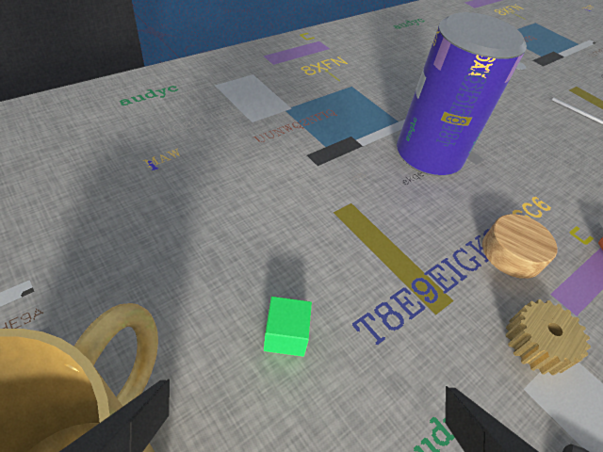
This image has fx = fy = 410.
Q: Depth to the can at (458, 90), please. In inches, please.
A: 12.4 in from the camera.
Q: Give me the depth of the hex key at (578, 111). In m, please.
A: Approximately 0.480 m.
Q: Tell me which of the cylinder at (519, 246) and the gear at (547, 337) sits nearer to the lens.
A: The closer one is the gear.
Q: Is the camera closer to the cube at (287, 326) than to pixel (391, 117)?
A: yes
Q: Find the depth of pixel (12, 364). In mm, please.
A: 155 mm or so.
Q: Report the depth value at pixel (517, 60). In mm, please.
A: The depth is 302 mm.
